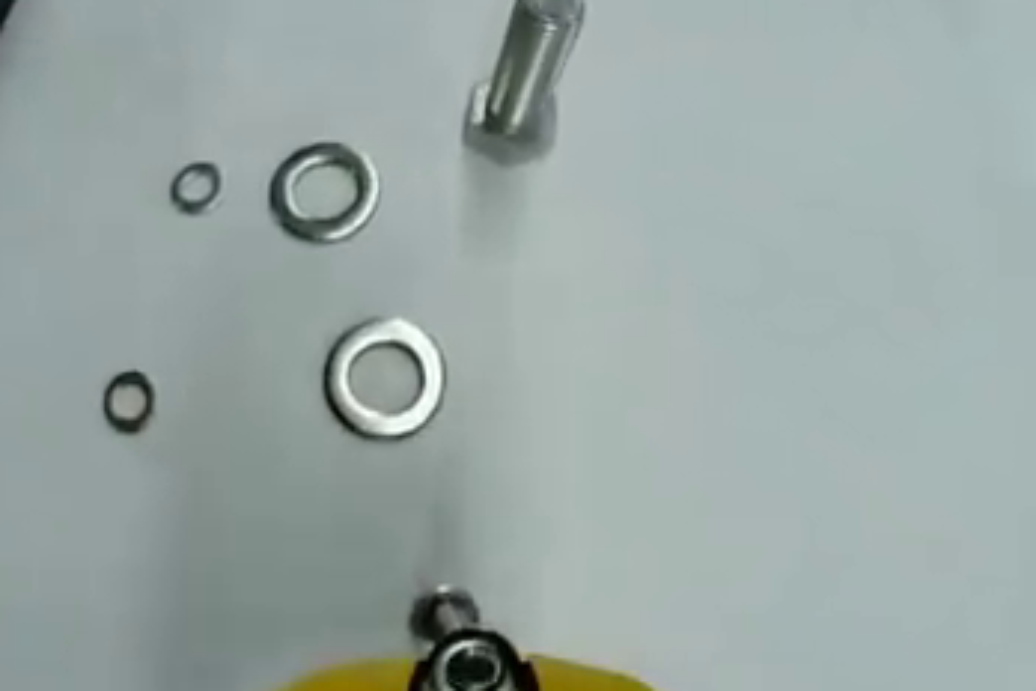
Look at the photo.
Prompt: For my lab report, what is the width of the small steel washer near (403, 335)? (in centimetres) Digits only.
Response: 3.4

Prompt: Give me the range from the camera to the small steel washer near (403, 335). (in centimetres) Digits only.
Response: 18.9

